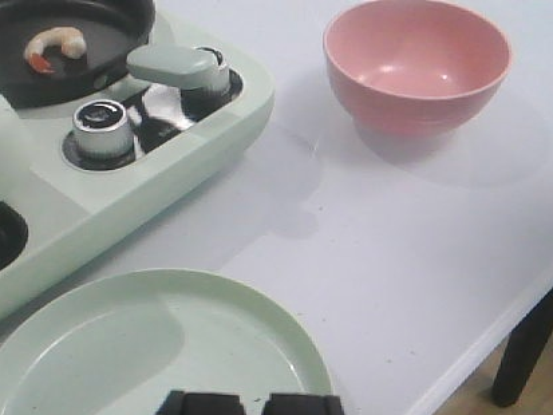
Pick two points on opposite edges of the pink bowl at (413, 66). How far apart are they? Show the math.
True size ≈ 13.0 cm
Edges: (327, 67), (508, 67)
Size in the image = 508 - 327 = 181 px
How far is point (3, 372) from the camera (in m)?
0.35
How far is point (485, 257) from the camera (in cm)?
42.8
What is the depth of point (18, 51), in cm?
46.8
